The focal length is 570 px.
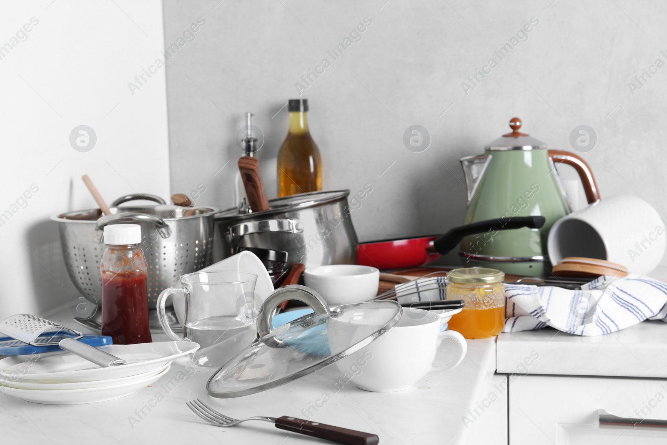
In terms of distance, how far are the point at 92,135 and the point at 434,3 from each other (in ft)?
2.50

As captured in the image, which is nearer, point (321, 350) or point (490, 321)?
point (321, 350)

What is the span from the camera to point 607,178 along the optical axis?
4.02 ft

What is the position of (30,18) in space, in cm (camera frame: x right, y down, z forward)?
(-47, -32, 89)

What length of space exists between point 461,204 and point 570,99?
32 cm

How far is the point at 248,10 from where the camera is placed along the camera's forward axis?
1319 mm

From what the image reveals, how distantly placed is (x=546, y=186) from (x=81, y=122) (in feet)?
2.81

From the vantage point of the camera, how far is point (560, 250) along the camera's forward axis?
106 cm

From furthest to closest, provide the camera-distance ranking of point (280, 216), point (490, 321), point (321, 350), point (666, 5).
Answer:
point (666, 5)
point (280, 216)
point (490, 321)
point (321, 350)

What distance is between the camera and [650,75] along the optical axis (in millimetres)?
1190

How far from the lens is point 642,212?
102 cm

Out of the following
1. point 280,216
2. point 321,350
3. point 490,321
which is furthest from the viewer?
point 280,216

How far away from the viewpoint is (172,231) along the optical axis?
2.84 ft

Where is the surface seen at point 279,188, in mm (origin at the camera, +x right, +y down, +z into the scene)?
(-122, -76, 1281)

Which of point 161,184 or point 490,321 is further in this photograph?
point 161,184

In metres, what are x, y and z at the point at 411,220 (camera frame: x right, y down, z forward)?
(0.18, 0.00, 1.31)

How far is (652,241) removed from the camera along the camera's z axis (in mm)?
1012

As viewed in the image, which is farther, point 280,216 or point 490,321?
point 280,216

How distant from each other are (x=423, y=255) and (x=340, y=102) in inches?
16.2

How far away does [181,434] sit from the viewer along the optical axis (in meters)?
0.51

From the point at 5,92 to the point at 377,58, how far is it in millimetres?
748

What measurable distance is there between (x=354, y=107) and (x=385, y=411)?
0.87 m

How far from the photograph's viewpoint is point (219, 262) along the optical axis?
0.81m
